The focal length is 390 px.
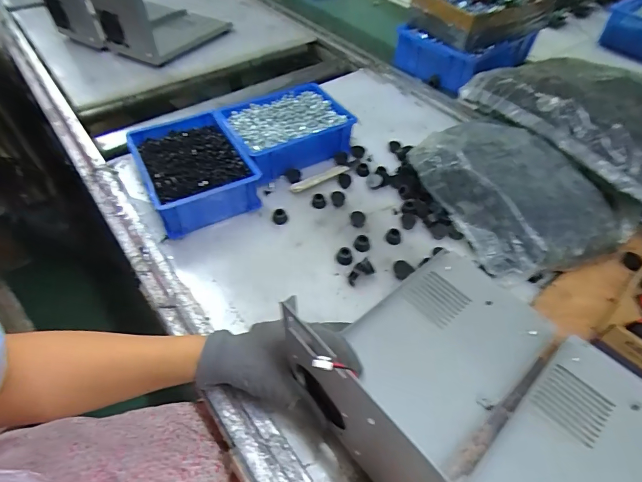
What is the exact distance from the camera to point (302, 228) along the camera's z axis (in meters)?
0.56

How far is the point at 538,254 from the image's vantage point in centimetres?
46.5

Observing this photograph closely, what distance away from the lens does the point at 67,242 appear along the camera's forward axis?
129.4 centimetres

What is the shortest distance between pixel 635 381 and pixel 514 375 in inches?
4.97

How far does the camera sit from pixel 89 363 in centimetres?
36.2

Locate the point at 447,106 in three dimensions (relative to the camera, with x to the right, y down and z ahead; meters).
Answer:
(0.262, -0.277, 0.795)

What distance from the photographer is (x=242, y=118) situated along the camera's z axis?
2.095 feet

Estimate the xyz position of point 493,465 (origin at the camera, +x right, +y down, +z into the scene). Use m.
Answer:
(0.161, 0.210, 0.361)

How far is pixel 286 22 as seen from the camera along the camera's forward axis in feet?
3.37

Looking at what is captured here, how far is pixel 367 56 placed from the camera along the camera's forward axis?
35.78 inches

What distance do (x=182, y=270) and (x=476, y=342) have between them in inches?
14.65

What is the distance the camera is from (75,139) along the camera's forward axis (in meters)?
0.68

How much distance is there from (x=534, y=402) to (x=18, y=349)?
0.50 metres

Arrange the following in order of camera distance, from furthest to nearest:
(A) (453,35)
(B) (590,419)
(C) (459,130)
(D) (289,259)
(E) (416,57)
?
(E) (416,57)
(A) (453,35)
(C) (459,130)
(D) (289,259)
(B) (590,419)

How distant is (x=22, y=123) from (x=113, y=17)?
1.376 feet

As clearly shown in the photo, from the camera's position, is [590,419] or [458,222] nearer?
[590,419]

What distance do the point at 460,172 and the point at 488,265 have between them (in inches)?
5.20

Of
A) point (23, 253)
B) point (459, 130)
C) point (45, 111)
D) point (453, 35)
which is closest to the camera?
point (459, 130)

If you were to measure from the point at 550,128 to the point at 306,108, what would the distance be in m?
0.38

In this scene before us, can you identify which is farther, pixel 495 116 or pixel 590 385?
pixel 495 116

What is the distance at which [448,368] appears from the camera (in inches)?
16.13

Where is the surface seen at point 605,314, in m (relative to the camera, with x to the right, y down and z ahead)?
(0.348, 0.089, 0.471)

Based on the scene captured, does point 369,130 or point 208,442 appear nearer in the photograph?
point 208,442
